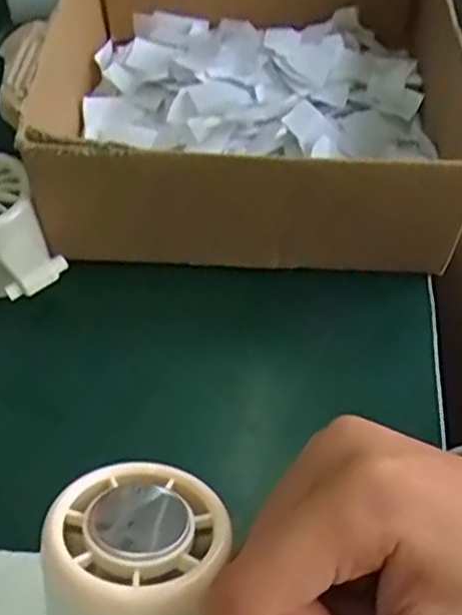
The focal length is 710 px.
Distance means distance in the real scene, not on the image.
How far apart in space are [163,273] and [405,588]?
217 millimetres

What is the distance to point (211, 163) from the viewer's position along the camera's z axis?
0.997 feet

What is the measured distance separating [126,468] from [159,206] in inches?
5.58

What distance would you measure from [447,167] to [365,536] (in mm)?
172

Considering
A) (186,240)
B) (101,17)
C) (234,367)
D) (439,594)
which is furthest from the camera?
(101,17)

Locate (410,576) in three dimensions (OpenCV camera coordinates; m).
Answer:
(0.045, 0.068, 0.177)

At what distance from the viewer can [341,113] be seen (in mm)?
399

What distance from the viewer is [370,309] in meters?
0.36

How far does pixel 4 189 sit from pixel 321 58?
192 millimetres

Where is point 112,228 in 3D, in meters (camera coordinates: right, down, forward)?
(-0.056, -0.037, 0.341)

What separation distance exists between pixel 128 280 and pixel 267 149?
0.321 feet

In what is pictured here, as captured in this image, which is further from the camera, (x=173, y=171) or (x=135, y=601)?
(x=173, y=171)

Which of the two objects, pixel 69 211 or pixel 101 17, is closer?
pixel 69 211

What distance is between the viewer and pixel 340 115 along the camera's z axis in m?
0.40

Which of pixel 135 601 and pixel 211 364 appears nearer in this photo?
pixel 135 601

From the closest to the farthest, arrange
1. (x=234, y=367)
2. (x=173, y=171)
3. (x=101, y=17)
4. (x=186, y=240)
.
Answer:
(x=173, y=171) < (x=186, y=240) < (x=234, y=367) < (x=101, y=17)

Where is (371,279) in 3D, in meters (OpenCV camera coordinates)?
(0.069, -0.013, 0.350)

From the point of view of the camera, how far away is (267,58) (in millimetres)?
402

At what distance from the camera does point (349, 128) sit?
0.39m

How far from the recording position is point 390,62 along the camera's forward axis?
0.42 metres

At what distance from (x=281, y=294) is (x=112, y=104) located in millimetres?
142

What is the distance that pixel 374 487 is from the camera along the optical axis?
17.6 cm

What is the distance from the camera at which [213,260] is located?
1.159ft
